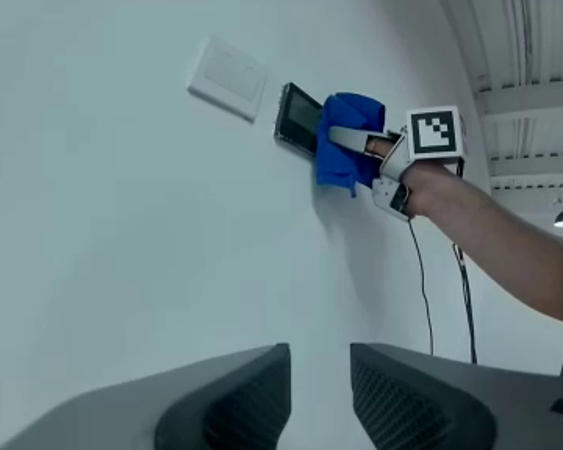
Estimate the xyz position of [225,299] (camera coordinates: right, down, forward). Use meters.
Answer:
(-0.057, 0.075, 0.234)

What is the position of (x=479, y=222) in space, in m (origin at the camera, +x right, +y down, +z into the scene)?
(0.216, -0.003, 0.206)

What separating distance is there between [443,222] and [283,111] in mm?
238

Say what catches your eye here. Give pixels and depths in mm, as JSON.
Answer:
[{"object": "cloth", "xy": [341, 161], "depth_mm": 304}]

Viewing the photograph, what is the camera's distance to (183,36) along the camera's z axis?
21.4cm

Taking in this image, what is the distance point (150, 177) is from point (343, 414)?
442mm

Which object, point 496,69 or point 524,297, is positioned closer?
point 524,297

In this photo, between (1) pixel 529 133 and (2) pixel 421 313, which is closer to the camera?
(2) pixel 421 313

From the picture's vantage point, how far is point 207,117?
23.2cm

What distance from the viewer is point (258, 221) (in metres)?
0.264

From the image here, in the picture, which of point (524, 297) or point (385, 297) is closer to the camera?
point (524, 297)

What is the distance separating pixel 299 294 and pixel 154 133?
0.785 feet

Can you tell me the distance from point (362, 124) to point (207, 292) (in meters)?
0.275

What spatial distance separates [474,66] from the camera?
1.204 meters

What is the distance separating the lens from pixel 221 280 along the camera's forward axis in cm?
23.3

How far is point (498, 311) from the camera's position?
3.176ft

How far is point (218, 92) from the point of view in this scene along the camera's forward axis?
0.233 metres

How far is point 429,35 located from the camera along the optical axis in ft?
2.554
